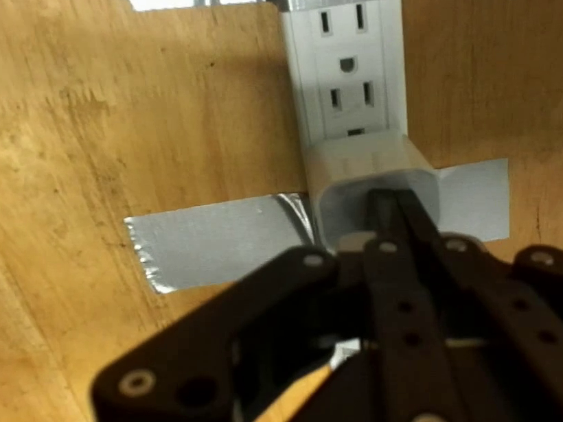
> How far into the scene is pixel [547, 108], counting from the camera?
0.225m
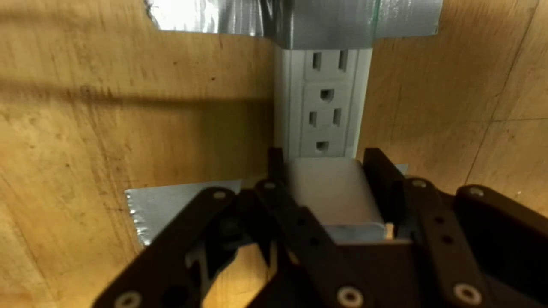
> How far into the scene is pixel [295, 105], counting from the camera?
0.155m
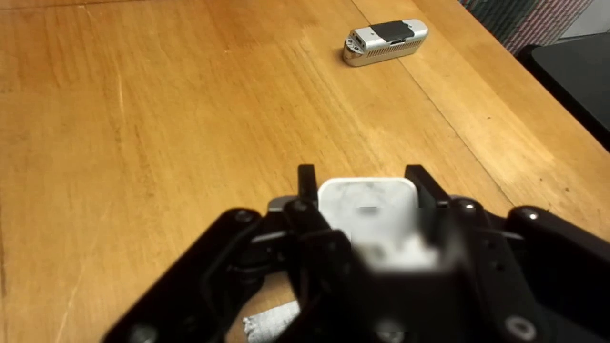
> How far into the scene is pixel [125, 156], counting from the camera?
0.219m
